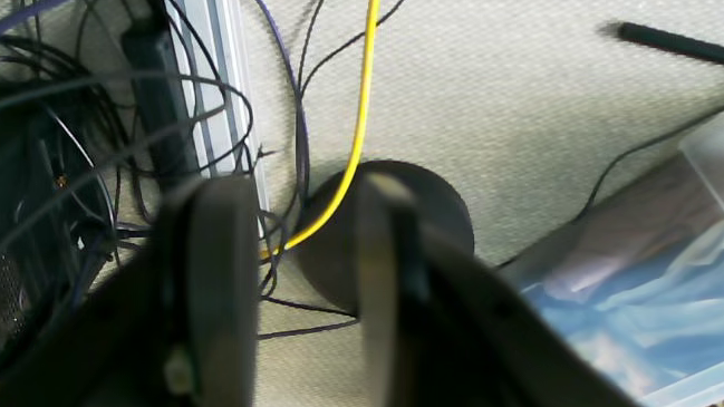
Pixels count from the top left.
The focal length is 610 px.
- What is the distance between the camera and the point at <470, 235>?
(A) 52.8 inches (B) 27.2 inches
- B
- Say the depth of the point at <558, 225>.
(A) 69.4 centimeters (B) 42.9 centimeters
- A
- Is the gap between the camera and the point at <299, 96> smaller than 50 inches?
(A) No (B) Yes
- B
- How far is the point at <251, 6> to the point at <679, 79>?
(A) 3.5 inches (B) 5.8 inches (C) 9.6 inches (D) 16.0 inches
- D
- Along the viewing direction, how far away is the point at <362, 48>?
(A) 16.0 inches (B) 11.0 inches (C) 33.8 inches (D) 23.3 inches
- D
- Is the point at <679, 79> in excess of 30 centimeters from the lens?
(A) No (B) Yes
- B
